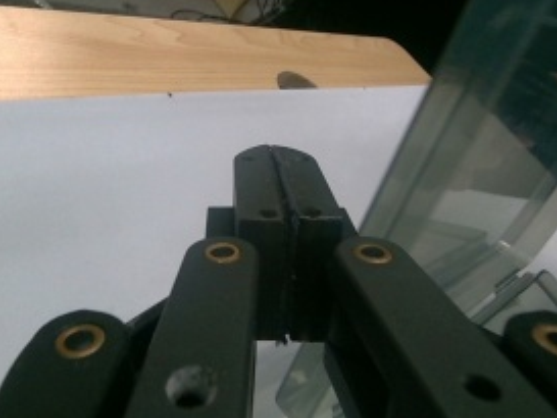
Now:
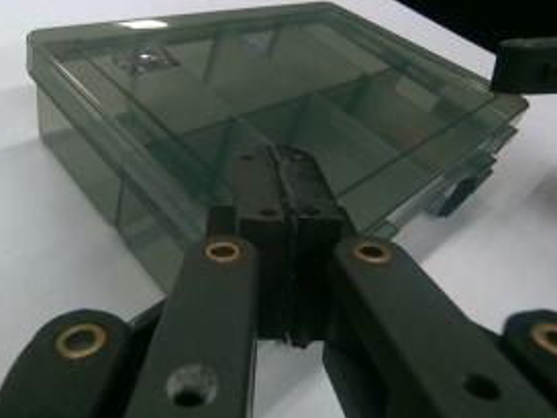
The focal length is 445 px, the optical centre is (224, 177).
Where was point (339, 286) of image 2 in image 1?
on the gripper
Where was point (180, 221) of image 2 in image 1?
out of view
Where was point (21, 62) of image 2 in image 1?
hidden
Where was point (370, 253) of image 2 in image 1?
on the gripper
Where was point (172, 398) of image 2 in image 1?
on the gripper
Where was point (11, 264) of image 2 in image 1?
out of view
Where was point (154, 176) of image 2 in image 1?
out of view
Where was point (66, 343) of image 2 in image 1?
on the gripper
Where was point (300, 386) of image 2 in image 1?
out of view
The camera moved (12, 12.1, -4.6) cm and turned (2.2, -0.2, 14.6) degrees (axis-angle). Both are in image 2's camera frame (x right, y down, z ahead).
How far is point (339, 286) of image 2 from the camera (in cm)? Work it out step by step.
Same point in image 1: it moves with the camera, so can't triangulate
Depth ≈ 7.0 cm
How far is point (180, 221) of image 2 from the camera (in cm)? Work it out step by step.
Same point in image 1: out of view, so can't triangulate
Depth ≈ 12.3 cm
